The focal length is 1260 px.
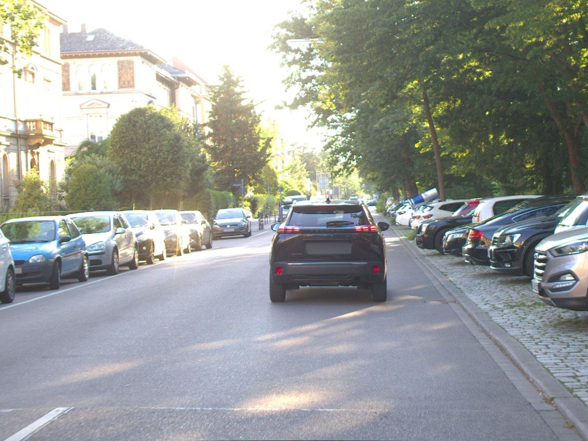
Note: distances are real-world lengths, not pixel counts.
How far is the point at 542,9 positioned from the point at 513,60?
22.2 meters

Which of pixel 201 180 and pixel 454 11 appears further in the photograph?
pixel 201 180

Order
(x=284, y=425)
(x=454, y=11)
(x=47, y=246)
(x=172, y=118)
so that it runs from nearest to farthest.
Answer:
(x=284, y=425)
(x=47, y=246)
(x=454, y=11)
(x=172, y=118)

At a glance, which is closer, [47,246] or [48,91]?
[47,246]

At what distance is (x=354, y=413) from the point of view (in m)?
9.21

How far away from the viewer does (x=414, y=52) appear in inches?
1528

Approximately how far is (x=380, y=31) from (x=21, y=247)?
63.3 ft

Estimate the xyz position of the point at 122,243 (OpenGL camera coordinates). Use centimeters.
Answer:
(-390, -51, -2866)

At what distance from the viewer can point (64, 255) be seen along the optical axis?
23.9 meters

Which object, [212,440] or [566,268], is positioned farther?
[566,268]

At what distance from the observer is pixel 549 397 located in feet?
32.7

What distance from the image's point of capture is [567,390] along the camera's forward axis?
1003 cm

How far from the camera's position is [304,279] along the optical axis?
17940mm

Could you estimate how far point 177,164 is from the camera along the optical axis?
63.0 m

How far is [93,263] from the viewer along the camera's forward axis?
2632 centimetres

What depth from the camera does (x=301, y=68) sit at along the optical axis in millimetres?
79745

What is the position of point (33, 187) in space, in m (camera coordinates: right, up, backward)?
(-12.78, 1.59, -61.73)

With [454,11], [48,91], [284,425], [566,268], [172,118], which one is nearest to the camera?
[284,425]

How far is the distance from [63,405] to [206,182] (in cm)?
6623

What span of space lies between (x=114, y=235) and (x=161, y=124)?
113 ft

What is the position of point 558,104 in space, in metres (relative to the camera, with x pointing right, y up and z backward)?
(9.36, 4.07, -44.45)

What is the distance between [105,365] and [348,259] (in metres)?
6.32

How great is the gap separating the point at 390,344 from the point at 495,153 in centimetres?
3553
